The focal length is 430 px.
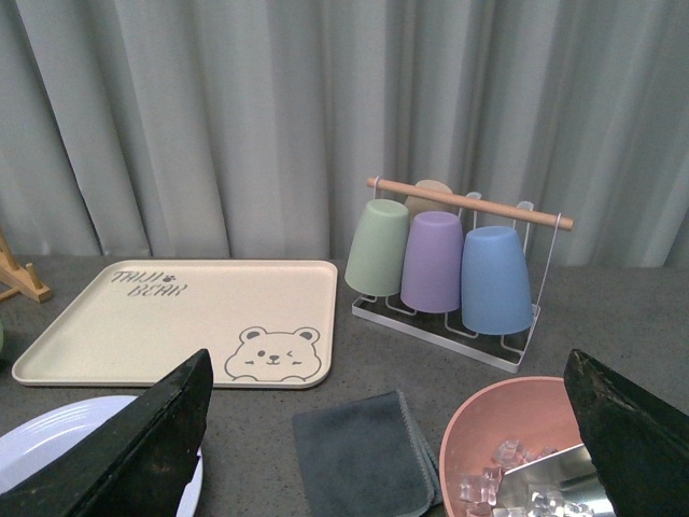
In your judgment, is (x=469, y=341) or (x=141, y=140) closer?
(x=469, y=341)

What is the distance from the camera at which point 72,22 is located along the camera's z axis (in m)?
0.560

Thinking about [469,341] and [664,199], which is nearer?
[469,341]

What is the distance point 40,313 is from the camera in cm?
61.9

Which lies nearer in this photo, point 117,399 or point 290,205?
point 117,399

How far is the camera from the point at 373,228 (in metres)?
0.521

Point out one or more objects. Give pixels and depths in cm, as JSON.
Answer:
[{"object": "grey cloth", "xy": [361, 451], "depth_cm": 40.4}]

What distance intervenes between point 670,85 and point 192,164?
698mm

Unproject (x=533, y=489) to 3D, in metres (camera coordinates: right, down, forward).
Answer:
(0.143, 0.172, 0.323)

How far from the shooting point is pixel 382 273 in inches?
20.96

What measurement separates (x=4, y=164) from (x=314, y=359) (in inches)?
23.03

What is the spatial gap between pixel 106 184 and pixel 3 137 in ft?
0.506

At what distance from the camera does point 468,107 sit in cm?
62.8

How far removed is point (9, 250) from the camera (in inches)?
25.96

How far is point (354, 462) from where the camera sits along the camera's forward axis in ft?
1.298

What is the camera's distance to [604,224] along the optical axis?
0.697 meters

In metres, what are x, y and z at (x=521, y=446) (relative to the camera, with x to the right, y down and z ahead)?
(0.153, 0.159, 0.370)

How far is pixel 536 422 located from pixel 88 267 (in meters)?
0.716
